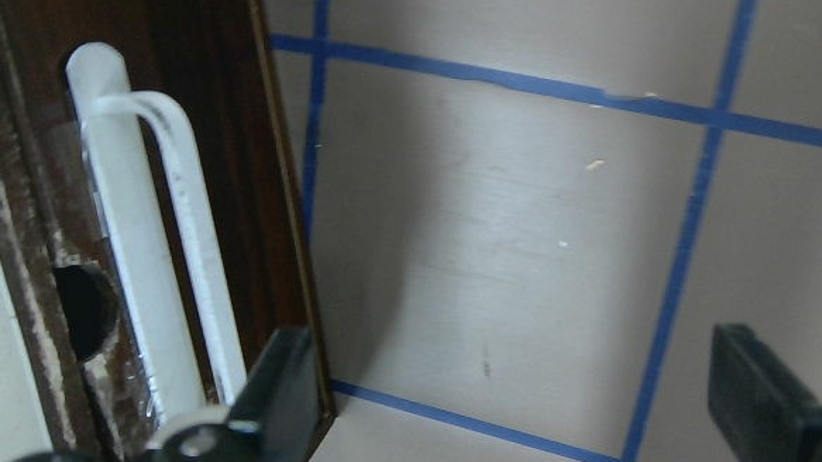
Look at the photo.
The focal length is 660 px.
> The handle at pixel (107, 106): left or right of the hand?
left
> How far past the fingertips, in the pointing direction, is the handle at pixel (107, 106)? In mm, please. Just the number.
108
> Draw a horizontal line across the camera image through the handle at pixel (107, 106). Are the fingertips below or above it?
below
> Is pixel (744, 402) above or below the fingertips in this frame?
below
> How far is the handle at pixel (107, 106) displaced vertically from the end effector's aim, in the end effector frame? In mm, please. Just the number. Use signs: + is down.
-47
